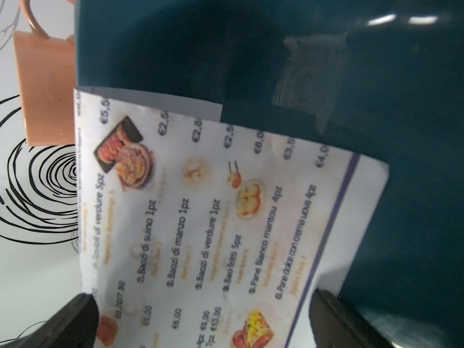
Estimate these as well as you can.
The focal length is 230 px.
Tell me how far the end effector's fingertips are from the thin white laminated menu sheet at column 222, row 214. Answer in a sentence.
Distance from the claw tips to the thin white laminated menu sheet at column 222, row 214 is estimated at 3.9 cm.
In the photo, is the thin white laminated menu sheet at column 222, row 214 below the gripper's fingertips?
No.
